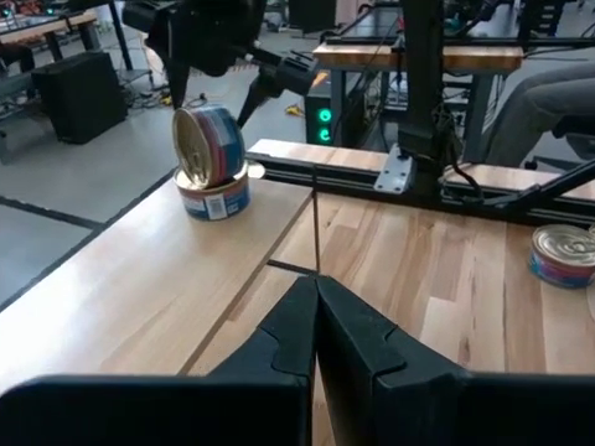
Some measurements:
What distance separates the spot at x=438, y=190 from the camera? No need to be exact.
Roughly 28 in
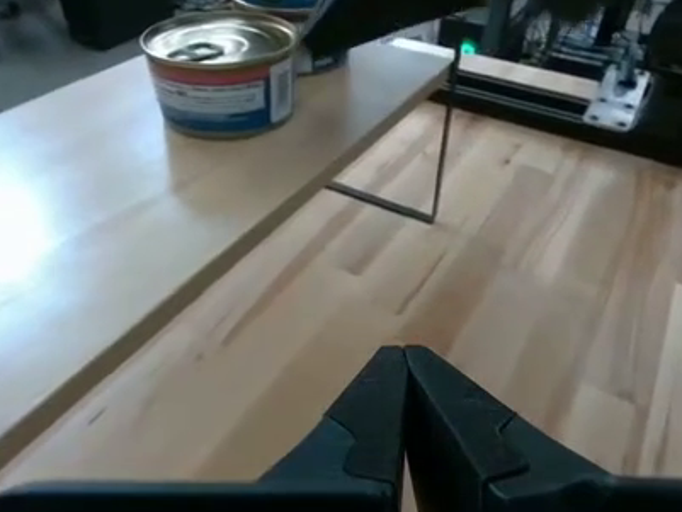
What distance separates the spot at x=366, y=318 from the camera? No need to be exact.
Roughly 16 in
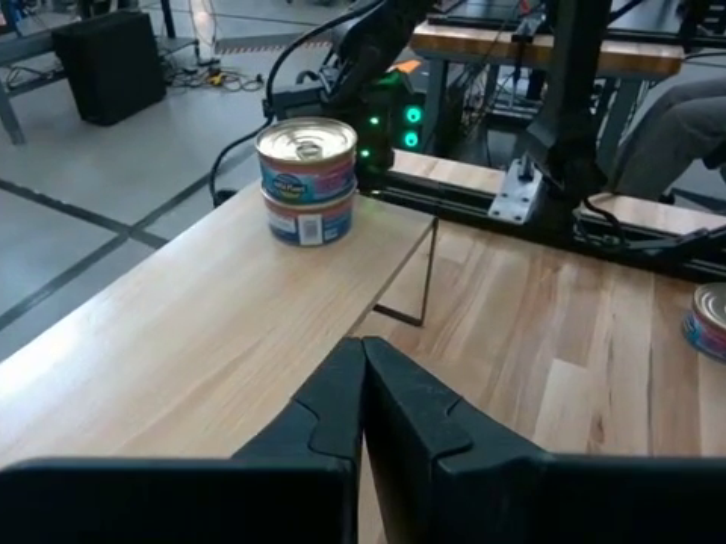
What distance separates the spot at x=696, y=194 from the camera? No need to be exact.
Roughly 88 in
